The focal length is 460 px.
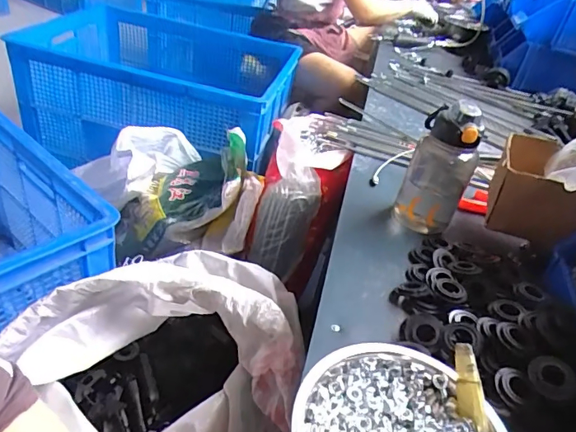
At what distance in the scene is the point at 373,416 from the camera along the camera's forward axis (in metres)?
0.412

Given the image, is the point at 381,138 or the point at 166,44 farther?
the point at 166,44

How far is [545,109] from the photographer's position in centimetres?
124.1

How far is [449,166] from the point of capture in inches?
27.27

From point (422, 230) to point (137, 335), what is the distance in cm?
49.4

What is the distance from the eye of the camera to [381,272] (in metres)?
0.646

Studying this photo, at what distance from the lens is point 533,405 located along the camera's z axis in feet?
1.482

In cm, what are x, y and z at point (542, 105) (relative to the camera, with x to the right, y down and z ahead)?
(69.1, -29.8, 124.5)

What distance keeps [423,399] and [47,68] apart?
4.243 ft

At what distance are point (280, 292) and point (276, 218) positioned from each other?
21.8 centimetres

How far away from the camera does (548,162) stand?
0.746m

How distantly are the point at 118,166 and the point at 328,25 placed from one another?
3.236 ft

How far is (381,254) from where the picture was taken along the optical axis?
682 mm

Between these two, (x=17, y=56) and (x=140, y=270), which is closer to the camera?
(x=140, y=270)

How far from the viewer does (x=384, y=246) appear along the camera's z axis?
70.2 centimetres

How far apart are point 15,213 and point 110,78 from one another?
432 millimetres

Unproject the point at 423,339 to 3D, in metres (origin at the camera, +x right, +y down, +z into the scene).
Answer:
(0.158, 0.143, 0.534)

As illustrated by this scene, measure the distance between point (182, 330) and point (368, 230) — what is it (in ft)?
1.347

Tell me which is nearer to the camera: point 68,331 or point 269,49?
point 68,331

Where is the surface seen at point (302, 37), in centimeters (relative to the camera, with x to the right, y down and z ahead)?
(5.2, -66.3, 170.8)

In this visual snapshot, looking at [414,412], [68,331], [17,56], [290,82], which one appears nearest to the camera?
[414,412]

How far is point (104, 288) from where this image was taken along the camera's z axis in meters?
0.642

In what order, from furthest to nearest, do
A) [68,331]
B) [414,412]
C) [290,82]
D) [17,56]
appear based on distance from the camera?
[290,82]
[17,56]
[68,331]
[414,412]
